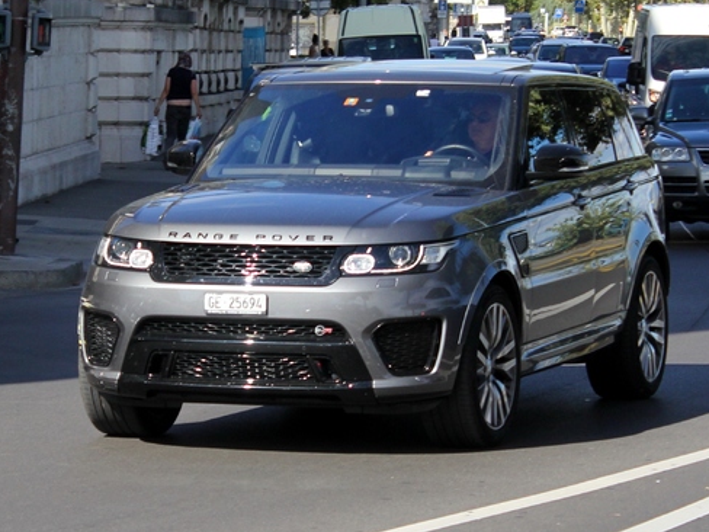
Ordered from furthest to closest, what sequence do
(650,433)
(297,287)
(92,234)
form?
(92,234) > (650,433) > (297,287)

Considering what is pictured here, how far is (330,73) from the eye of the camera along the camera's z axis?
946 centimetres

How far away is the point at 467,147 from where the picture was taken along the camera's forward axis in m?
8.96

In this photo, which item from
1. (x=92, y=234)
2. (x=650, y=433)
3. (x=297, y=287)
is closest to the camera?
(x=297, y=287)

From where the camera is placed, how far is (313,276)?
777cm

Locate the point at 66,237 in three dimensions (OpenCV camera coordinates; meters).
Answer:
(-2.98, -0.29, 19.92)

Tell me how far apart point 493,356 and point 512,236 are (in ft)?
1.84

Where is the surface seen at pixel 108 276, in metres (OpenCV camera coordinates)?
(-1.03, 0.05, 8.10)

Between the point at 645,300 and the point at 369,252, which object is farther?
the point at 645,300

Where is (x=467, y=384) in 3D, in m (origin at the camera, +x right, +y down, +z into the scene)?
(0.47, 0.50, 8.06)

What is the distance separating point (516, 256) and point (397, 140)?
0.87 meters

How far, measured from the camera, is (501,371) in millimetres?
8462

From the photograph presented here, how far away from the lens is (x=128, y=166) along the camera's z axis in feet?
105

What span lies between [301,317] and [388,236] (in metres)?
0.49

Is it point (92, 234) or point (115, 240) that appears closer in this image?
point (115, 240)

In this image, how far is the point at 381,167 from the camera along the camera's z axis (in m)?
8.87

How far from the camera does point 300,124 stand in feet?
30.1

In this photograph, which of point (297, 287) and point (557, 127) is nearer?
point (297, 287)

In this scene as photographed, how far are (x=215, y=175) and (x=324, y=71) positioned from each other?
0.83m

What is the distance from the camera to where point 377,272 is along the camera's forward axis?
7.77 m

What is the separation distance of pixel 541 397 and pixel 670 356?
6.81ft

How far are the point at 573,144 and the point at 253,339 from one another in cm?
250

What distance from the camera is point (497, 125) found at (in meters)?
9.02
